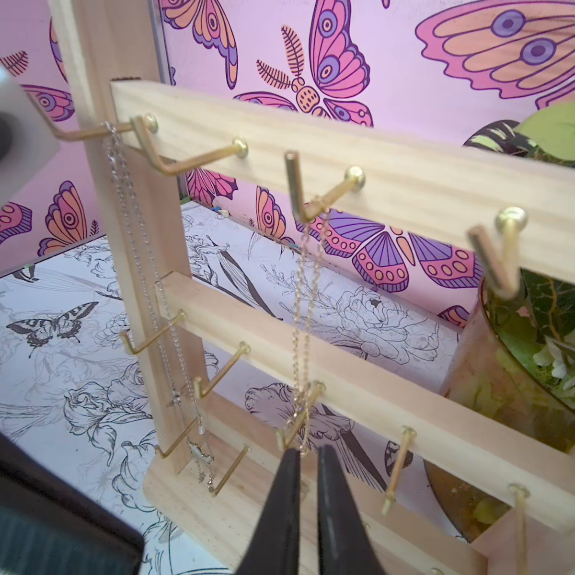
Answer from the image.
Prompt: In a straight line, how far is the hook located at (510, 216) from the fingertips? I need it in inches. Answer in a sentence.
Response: Right now, the hook located at (510, 216) is 3.2 in from the gripper tips.

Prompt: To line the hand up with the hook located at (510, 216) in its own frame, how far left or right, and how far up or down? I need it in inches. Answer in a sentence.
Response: The in-plane displacement from the gripper axis to the hook located at (510, 216) amounts to 1.8 in to the right and 2.6 in up.

